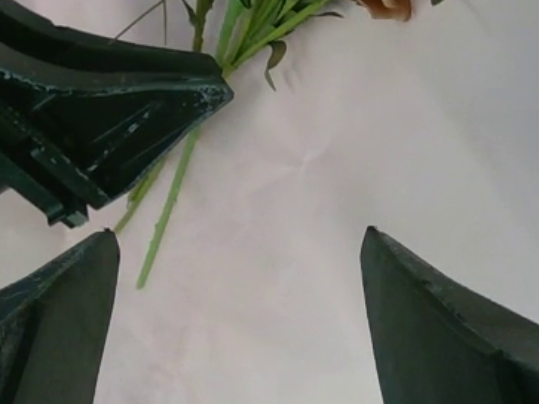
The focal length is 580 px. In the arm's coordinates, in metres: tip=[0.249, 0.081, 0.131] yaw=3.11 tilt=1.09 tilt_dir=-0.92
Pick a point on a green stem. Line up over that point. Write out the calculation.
Green stem: pixel (150, 262)
Going straight down, the gripper lands at: (479, 194)
Error right in the picture ≈ -0.240 m
Error up in the picture ≈ -0.079 m
Picture right, in the arm's axes = (cos(yaw), sin(yaw)) = (cos(3.11), sin(3.11)) = (-1.000, 0.032)
Picture up, in the arm's axes = (-sin(yaw), cos(yaw)) = (-0.032, -1.000)
Move = error right · picture right + error up · picture up = -0.240 · (-1.000, 0.032) + (-0.079) · (-0.032, -1.000) = (0.243, 0.071) m
New position = tip + move = (0.249, 0.081) + (0.243, 0.071) = (0.492, 0.152) m
Length of the move = √(0.243² + 0.071²) = 0.253 m
Lined up before moving (within 0.02 m)? 0.253 ≥ 0.02, so no
